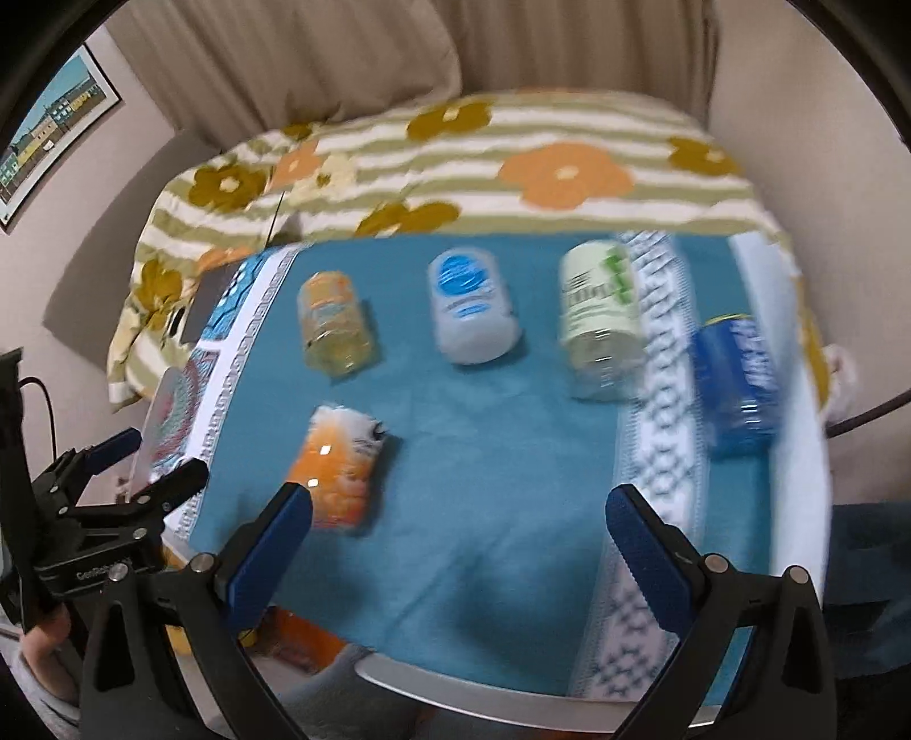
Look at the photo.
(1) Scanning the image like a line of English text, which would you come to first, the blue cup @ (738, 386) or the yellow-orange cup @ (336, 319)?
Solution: the yellow-orange cup
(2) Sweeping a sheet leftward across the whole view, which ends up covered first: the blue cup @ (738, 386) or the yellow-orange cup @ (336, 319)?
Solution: the blue cup
